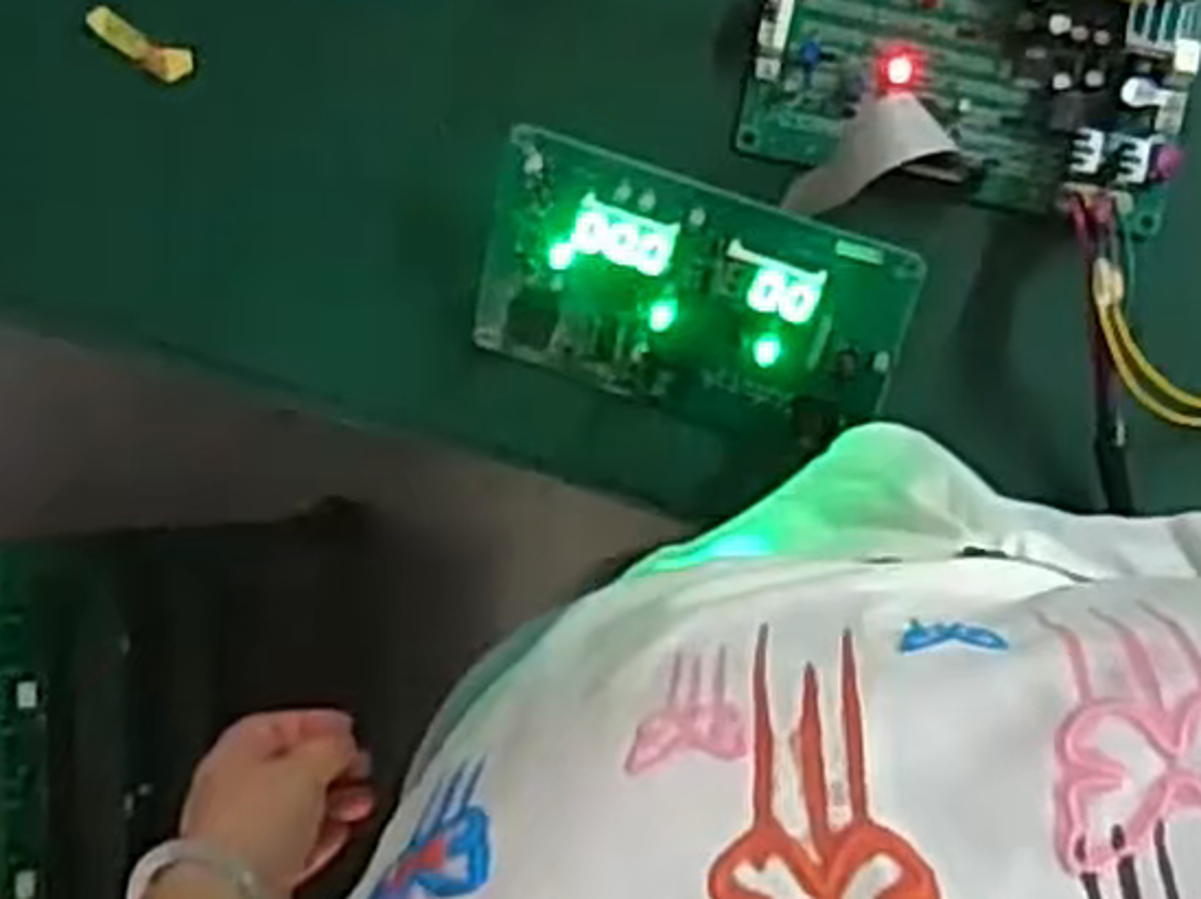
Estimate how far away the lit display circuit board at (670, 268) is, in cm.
60.7
